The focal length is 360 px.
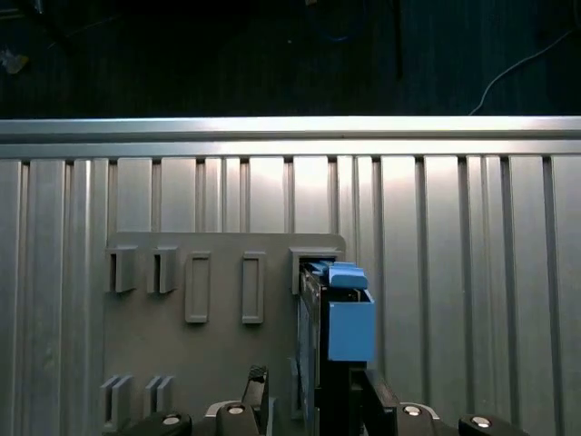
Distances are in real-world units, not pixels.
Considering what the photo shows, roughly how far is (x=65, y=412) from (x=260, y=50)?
45.32 inches

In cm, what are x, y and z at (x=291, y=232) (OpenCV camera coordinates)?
(0.1, 0.9, 32.2)

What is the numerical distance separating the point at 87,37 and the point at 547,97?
155.1 cm

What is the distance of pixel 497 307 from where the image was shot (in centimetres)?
32.1

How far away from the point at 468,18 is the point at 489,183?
1164 mm

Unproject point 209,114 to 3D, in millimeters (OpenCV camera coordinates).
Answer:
(-269, -355, 1179)

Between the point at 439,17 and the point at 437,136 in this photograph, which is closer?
the point at 437,136

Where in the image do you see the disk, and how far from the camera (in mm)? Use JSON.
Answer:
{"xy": [338, 327], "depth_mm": 160}

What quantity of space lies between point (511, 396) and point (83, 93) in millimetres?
1375

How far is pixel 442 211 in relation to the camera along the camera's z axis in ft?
1.067

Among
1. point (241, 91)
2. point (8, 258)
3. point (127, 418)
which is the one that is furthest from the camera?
point (241, 91)

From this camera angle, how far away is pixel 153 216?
0.322 m

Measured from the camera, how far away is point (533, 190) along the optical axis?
327mm

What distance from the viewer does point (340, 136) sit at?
32.9 centimetres

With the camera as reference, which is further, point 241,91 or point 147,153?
point 241,91

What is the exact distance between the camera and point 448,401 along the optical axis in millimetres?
316

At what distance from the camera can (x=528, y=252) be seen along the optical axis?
323 millimetres

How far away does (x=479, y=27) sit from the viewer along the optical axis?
1194 millimetres
